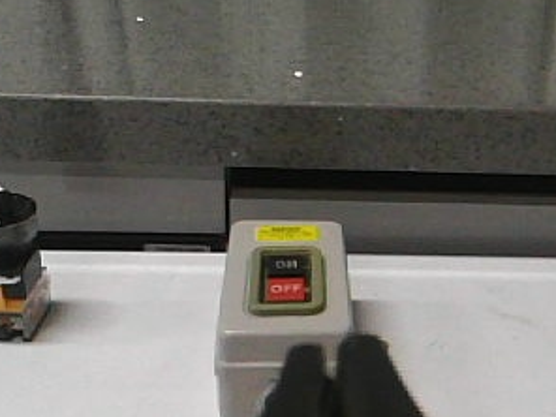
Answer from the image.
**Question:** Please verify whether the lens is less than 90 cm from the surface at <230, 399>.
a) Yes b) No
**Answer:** a) Yes

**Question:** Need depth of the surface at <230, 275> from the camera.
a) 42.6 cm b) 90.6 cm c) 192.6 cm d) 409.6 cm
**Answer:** a) 42.6 cm

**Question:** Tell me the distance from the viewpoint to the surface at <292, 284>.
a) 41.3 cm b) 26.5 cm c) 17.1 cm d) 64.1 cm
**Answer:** a) 41.3 cm

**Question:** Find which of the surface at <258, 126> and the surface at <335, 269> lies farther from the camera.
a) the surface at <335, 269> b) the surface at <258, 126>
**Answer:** b) the surface at <258, 126>

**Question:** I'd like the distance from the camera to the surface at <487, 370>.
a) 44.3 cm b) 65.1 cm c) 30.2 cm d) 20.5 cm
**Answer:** a) 44.3 cm

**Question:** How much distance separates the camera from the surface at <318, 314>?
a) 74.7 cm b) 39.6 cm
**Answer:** b) 39.6 cm

